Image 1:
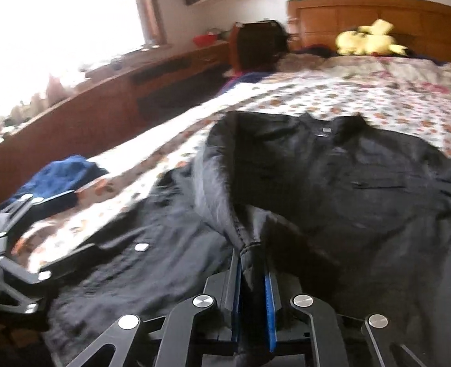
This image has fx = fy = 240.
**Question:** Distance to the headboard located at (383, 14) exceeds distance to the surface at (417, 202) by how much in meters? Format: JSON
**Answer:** {"answer_m": 0.847}

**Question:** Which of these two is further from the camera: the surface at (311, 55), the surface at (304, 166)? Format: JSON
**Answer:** {"answer": "surface at (311, 55)"}

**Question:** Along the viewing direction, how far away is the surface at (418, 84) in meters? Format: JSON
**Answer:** {"answer_m": 0.782}

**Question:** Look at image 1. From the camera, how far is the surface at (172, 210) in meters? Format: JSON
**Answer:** {"answer_m": 0.390}

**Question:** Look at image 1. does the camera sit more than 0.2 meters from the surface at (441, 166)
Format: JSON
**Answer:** {"answer": true}

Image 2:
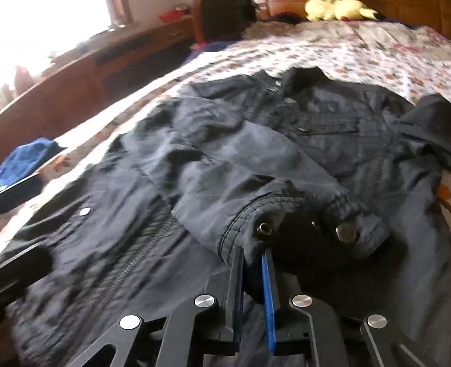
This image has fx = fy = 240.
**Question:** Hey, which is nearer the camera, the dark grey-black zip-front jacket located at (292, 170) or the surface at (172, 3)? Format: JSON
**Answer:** {"answer": "dark grey-black zip-front jacket located at (292, 170)"}

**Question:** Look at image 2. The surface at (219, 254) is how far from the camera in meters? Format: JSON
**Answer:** {"answer_m": 0.166}

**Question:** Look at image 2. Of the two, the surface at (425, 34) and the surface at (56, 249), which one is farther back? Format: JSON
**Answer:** {"answer": "surface at (425, 34)"}

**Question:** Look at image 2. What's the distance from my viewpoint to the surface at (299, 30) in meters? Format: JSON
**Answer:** {"answer_m": 1.201}

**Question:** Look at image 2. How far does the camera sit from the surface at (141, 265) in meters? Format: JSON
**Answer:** {"answer_m": 0.207}

